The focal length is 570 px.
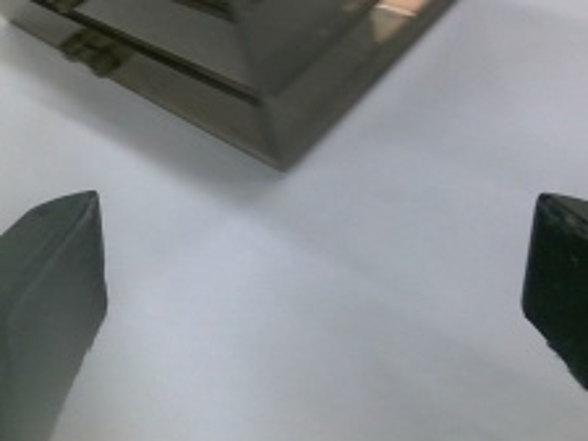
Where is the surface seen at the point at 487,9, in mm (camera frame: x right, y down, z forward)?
(82, -91, 242)

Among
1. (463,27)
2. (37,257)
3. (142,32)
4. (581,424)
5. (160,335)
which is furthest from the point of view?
(463,27)

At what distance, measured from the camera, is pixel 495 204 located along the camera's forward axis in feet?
0.61

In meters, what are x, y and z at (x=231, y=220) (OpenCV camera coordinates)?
(-0.023, 0.000, 0.205)

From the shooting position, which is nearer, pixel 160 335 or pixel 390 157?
pixel 160 335

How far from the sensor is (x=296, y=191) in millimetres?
206

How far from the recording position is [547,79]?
8.33 inches

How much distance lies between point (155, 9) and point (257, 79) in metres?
0.04

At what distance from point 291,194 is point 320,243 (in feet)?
0.08

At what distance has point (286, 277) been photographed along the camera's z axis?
18.7 cm

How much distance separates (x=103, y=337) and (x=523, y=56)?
18.7 centimetres

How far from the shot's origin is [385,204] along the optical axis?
195mm

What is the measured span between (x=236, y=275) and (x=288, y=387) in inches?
1.68

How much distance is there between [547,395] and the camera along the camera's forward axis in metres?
0.15

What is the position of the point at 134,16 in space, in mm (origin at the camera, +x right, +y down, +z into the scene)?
(-58, -74, 200)

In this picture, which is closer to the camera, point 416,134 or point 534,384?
point 534,384

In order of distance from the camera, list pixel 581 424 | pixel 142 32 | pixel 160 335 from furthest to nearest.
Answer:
pixel 142 32, pixel 160 335, pixel 581 424

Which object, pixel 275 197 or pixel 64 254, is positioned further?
pixel 275 197

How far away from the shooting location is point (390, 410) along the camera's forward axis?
157mm

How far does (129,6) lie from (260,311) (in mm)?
117

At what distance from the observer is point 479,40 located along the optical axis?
0.760 ft

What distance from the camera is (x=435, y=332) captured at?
16.6 centimetres
